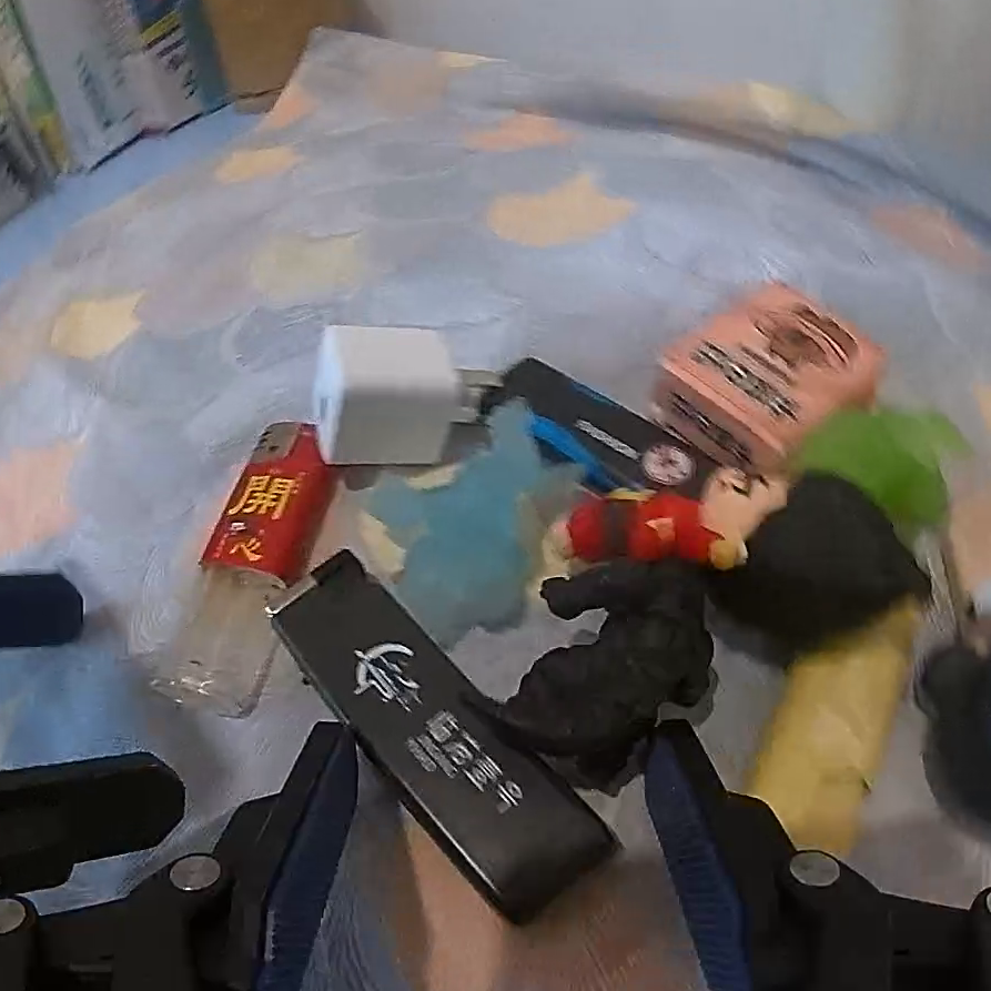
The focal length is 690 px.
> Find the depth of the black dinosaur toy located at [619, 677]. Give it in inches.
~4.3 in.
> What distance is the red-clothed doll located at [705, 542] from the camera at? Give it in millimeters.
~114 mm.
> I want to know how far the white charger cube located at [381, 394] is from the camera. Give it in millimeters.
~144 mm.
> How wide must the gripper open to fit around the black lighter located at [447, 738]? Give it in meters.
~0.022 m.
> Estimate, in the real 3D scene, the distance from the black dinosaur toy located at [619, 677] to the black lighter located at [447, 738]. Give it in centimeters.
~3.1 cm.
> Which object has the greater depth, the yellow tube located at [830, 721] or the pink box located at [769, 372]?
The pink box.
